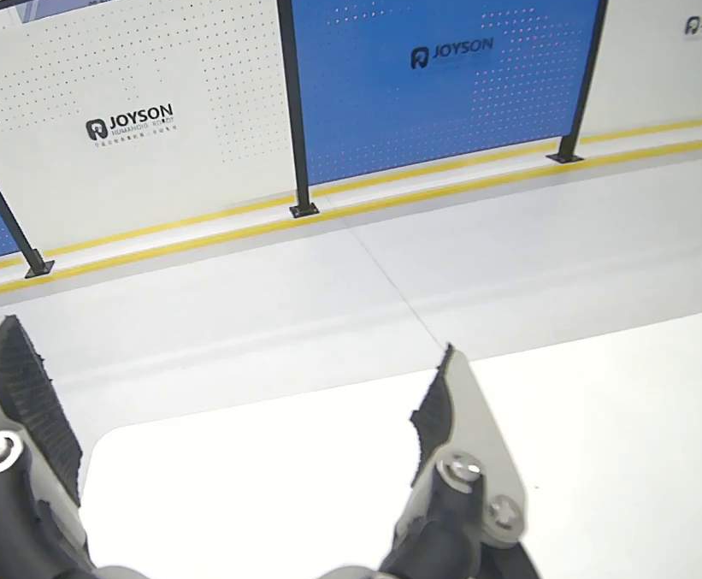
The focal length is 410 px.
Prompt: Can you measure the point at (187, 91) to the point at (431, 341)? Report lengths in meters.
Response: 1.40

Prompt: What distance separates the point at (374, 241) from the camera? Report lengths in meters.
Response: 1.87

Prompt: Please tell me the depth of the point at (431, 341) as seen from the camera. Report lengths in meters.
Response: 1.40

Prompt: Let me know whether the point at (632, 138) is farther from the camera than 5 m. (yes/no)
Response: no

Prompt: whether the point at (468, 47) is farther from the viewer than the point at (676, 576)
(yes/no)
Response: yes

